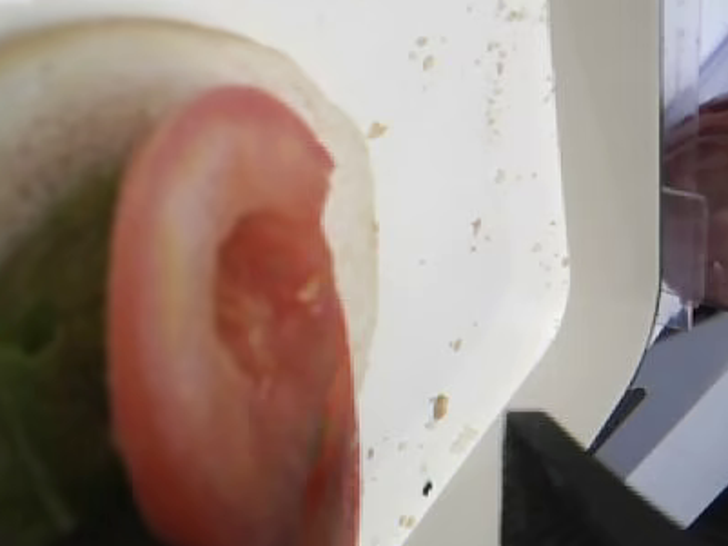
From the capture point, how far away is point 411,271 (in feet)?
0.64

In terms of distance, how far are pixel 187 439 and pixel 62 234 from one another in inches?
1.33

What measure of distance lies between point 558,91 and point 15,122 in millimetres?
154

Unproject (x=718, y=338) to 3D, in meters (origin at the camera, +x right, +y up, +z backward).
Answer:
(0.163, -0.030, -0.412)

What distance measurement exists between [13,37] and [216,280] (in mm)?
43

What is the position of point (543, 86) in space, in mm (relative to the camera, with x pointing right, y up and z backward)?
(44, 46, -219)

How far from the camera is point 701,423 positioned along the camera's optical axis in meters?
0.43

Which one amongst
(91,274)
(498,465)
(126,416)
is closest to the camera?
(126,416)

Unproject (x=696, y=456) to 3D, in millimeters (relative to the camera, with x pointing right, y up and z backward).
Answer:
(169, -93, -455)

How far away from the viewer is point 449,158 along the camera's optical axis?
194 millimetres

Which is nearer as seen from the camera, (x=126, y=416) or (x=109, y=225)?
(x=126, y=416)

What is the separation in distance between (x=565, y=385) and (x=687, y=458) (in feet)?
0.75

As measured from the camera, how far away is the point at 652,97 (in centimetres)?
21.5

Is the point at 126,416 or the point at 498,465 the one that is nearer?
the point at 126,416

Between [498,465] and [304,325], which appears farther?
[498,465]

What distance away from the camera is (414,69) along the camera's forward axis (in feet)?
0.57

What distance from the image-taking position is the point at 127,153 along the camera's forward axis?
0.363 feet

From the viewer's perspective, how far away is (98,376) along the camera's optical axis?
0.332 feet

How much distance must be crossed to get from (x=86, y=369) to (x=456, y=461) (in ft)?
0.51

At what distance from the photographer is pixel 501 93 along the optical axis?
204 mm

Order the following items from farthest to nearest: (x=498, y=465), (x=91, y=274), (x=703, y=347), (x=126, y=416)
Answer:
1. (x=703, y=347)
2. (x=498, y=465)
3. (x=91, y=274)
4. (x=126, y=416)

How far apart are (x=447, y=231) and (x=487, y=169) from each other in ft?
0.06

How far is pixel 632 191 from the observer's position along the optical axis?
0.773 feet
